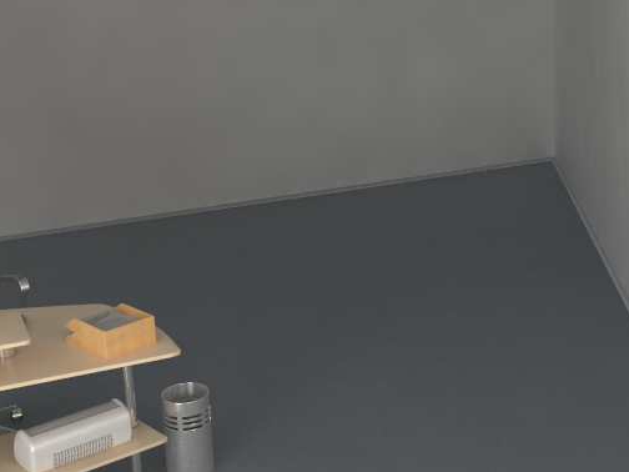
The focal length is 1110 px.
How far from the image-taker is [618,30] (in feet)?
21.9

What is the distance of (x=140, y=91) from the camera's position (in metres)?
8.70

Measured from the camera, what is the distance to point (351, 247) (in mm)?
7975

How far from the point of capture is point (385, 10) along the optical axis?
9278 millimetres

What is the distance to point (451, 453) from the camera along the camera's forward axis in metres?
5.00

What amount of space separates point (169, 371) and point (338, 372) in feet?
3.01

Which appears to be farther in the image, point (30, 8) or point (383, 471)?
point (30, 8)

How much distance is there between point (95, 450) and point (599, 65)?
4.51 meters

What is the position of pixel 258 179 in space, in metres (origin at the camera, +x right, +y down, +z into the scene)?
(-0.46, -0.48, 9.25)

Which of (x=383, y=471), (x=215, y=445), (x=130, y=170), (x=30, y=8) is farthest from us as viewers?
(x=130, y=170)

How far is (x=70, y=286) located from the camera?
7.47 metres

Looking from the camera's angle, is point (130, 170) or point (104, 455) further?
point (130, 170)

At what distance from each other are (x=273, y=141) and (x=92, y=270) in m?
2.13

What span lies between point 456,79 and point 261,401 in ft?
16.0

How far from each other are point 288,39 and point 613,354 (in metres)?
4.23

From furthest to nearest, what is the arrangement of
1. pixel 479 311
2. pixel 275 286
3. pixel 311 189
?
pixel 311 189 > pixel 275 286 > pixel 479 311

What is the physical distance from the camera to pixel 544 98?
1008 cm

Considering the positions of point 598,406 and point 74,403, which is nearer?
point 598,406

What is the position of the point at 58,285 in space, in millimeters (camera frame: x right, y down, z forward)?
(-1709, 323, 7504)

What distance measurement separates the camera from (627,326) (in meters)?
6.30

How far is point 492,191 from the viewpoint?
9278mm

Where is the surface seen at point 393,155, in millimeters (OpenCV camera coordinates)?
(695, -706, 9652)

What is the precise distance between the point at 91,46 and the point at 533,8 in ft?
13.0
